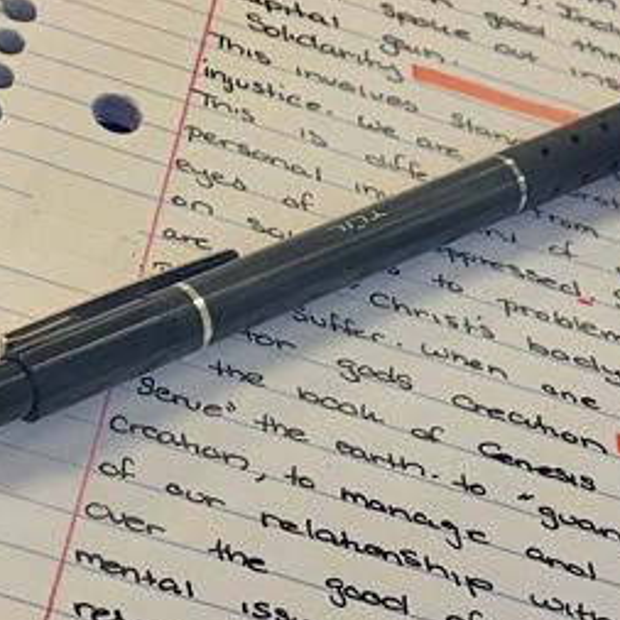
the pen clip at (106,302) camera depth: 47.8 cm
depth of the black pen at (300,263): 49.5 cm
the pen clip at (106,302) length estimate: 3.8 cm
